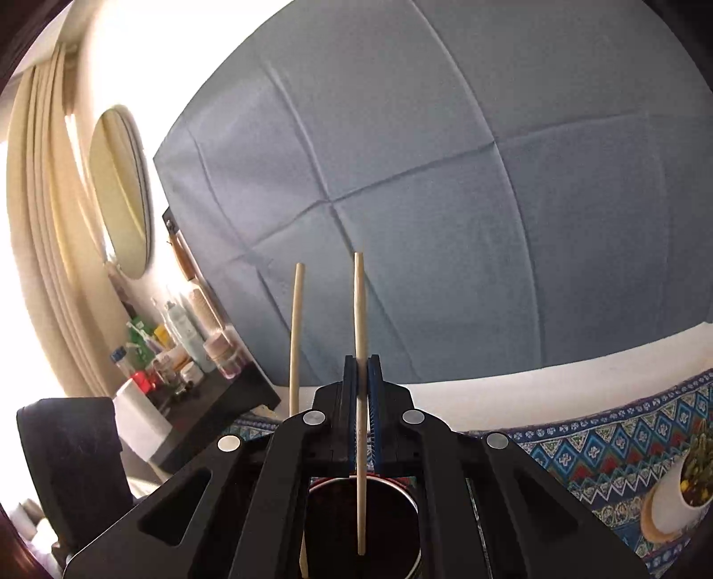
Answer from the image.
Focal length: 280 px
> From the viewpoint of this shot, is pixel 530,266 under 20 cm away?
No.
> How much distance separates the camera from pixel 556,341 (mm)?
292 mm.
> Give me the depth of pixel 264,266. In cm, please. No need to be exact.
44 cm.
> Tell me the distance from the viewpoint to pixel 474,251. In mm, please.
287 mm.
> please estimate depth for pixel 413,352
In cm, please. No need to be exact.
40 cm.
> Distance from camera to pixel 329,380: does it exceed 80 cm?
No.
